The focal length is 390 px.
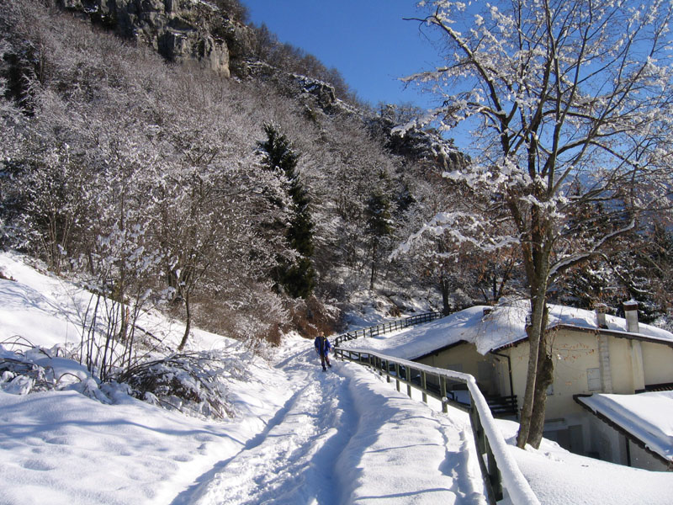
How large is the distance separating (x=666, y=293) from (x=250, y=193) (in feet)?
62.0

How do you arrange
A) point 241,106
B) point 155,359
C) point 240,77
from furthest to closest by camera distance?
point 240,77, point 241,106, point 155,359

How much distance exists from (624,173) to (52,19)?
171 feet

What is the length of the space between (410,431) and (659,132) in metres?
6.74

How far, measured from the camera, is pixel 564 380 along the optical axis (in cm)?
1912

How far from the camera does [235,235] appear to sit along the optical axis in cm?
1767

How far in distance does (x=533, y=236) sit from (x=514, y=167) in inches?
81.4

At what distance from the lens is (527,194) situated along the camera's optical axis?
7.32m

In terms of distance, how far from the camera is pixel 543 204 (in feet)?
20.1

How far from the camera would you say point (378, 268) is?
45.9m

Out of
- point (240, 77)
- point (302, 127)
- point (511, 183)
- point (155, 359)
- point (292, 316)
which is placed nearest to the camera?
point (511, 183)

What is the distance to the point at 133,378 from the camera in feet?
21.7

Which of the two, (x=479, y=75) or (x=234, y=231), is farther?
(x=234, y=231)

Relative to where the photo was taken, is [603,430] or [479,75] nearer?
[479,75]

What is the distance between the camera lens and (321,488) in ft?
13.5

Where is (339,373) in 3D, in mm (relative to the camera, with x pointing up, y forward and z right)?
(-4604, 14906, 112)

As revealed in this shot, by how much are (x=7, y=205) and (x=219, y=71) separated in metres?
53.0

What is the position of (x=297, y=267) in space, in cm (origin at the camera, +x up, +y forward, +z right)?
(-107, 2844, -285)

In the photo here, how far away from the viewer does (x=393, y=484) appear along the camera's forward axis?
363cm

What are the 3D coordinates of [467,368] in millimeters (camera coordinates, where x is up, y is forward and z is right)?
(-6561, 22172, 7420)

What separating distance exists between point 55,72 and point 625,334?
44389 mm

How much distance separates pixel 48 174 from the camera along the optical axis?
1686 cm
